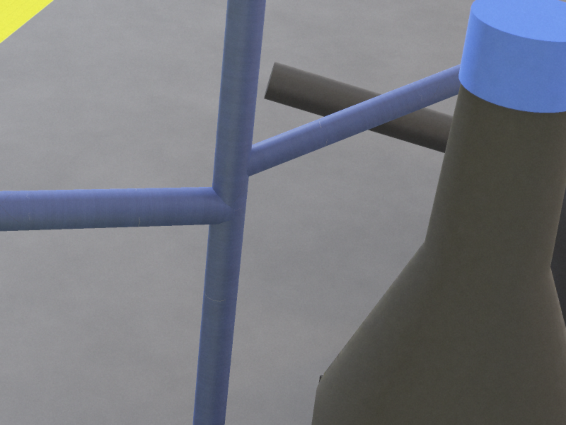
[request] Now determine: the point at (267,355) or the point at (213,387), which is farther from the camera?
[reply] Looks like the point at (267,355).
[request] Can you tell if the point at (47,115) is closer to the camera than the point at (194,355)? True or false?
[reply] false
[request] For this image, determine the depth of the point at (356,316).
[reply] I'd say 71.7 cm.
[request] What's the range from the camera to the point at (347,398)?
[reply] It's 32.6 cm away.
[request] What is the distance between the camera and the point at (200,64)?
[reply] Around 101.4 cm.
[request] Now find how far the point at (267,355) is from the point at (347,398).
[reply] They're about 35.2 cm apart.
